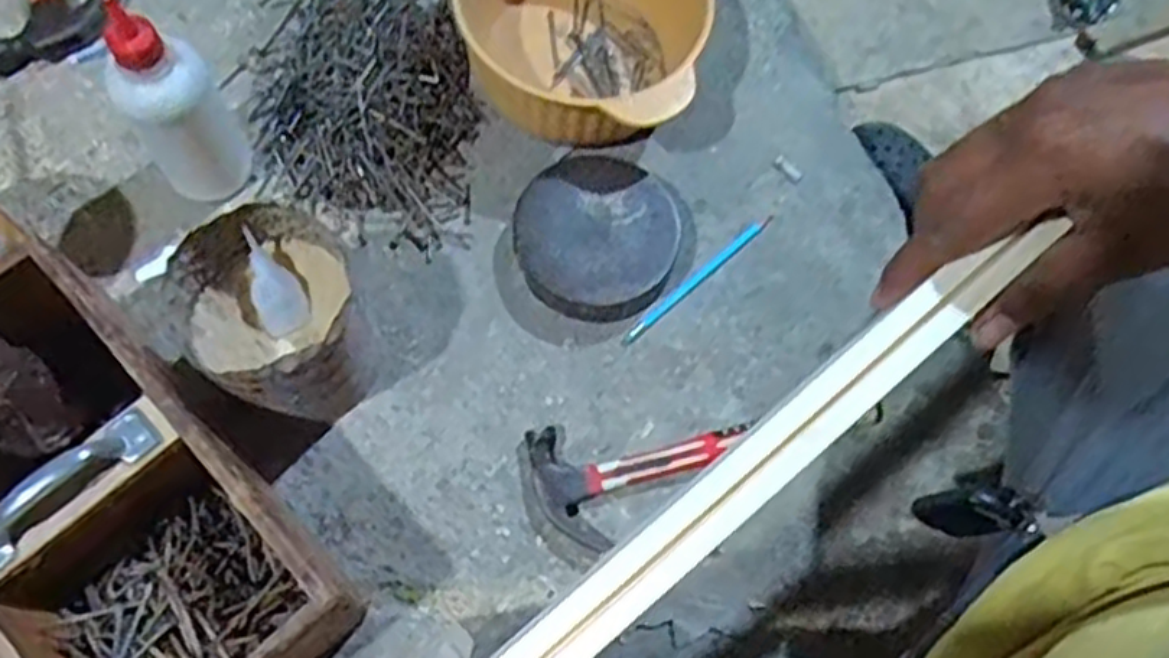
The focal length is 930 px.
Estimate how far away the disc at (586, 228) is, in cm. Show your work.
Endpoints: (511, 232), (682, 232)
Actual size ≈ 14.0 cm
Apparent size = 682 − 511 = 171 px
Distance from the camera = focal length × actual size ÷ apparent size = 930 × 14.0 ÷ 171 = 76.1 cm
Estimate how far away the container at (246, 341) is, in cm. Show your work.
Endpoints: (276, 203), (276, 412)
Actual size ≈ 15.4 cm
Apparent size = 412 − 203 = 209 px
Distance from the camera = focal length × actual size ÷ apparent size = 930 × 15.4 ÷ 209 = 68.5 cm
